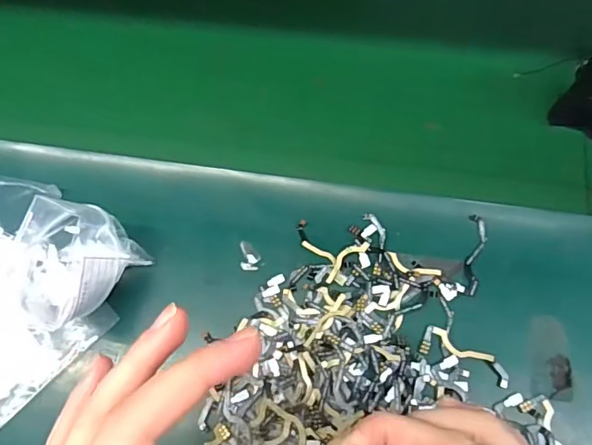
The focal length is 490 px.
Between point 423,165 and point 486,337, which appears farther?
point 423,165

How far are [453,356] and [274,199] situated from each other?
15.1 centimetres

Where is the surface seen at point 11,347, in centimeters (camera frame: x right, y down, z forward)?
(-18.0, 7.9, 31.3)

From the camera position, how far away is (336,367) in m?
0.293

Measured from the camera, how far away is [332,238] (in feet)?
1.065

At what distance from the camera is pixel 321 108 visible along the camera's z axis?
0.409m

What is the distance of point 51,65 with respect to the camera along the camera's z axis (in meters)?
0.439

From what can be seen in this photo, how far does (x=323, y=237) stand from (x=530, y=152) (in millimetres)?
165

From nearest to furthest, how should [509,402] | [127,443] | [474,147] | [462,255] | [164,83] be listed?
1. [127,443]
2. [509,402]
3. [462,255]
4. [474,147]
5. [164,83]

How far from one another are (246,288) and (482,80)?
9.04 inches

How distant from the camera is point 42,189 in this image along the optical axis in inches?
13.68

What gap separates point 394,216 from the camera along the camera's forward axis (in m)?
0.330

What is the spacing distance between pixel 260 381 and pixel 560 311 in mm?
189

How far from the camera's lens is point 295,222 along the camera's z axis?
0.331 metres

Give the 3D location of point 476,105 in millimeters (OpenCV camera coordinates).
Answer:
(134, -86, 366)

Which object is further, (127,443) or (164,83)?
(164,83)

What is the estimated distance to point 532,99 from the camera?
359 mm

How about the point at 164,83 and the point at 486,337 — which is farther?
the point at 164,83

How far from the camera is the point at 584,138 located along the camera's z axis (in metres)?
0.356

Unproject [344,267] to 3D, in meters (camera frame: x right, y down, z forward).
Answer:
(0.031, 0.029, 0.317)

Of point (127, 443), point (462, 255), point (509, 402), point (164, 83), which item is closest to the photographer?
point (127, 443)

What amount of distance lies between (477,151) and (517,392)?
6.74 inches

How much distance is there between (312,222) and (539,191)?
16.5 centimetres
